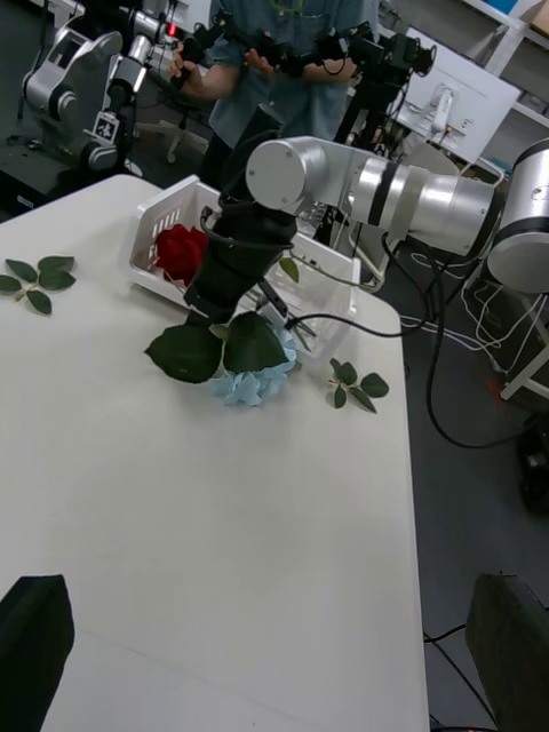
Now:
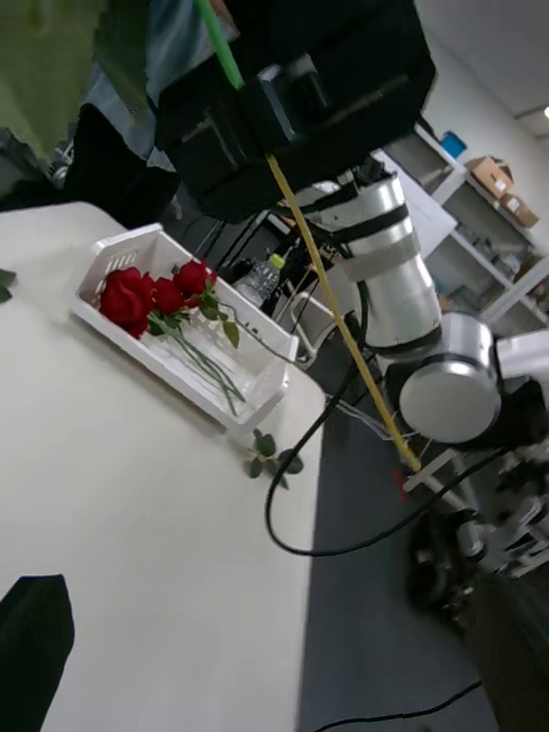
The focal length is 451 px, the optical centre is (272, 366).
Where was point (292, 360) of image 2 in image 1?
[356, 283]
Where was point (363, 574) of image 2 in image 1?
[471, 487]
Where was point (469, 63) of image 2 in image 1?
out of view
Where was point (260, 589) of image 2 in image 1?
[364, 511]
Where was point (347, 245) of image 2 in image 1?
moved
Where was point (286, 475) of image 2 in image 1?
[372, 399]
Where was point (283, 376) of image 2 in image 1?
[349, 301]
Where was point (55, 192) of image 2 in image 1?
[92, 173]
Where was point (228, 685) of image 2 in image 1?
[348, 600]
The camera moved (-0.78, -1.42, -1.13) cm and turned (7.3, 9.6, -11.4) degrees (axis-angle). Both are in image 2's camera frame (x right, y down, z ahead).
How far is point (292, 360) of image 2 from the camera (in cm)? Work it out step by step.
In image 1: (356, 283)
Lens distortion: small
Without the rotation = (356, 283) rotated by (-7.3, -9.6, 11.4) degrees = (288, 352)
Disparity in y = 352 - 360 = -8 px, too small to triangulate
Depth: about 83.2 cm
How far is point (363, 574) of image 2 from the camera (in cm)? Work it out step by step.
In image 1: (471, 487)
Lens distortion: small
Without the rotation = (471, 487) rotated by (-7.3, -9.6, 11.4) degrees = (361, 573)
Disparity in x = 361 - 363 = -2 px, too small to triangulate
Depth: about 195.9 cm
